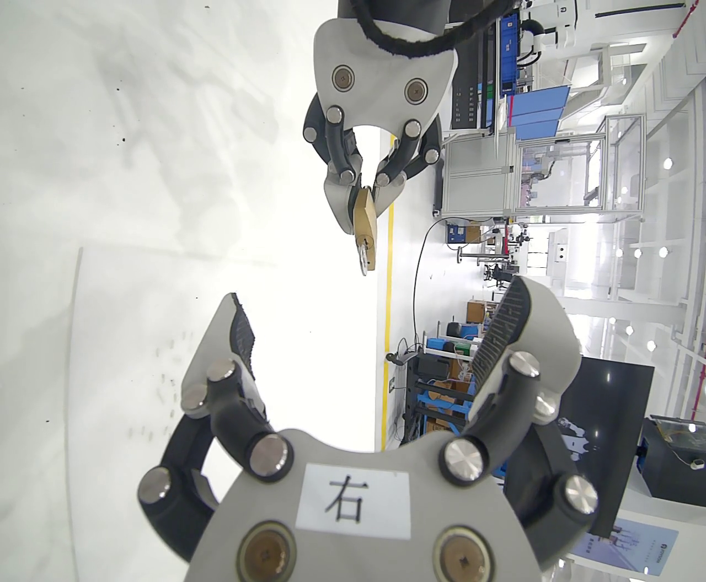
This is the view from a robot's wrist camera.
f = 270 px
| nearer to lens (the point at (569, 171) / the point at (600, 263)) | the point at (569, 171) |
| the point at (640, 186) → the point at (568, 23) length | 2.32 m |
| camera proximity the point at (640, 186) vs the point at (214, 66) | the point at (214, 66) |
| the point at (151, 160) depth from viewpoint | 0.20 m |
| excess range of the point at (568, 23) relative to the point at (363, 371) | 2.39 m |
